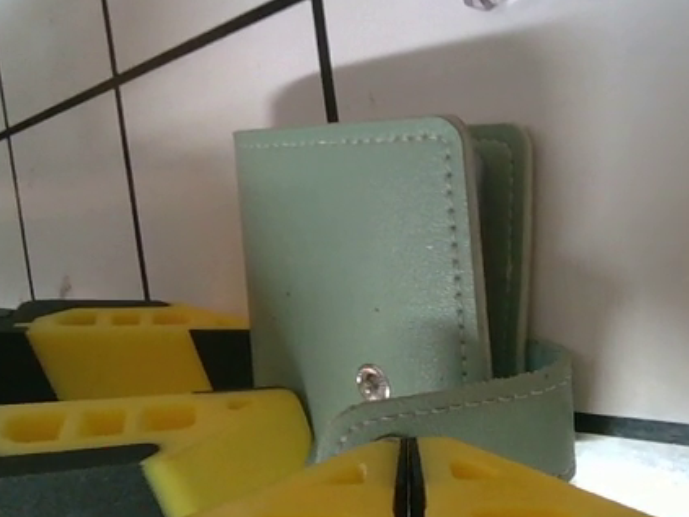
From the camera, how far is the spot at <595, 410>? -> 12 centimeters
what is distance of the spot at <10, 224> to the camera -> 31 centimeters
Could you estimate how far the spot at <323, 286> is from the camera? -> 14 centimeters
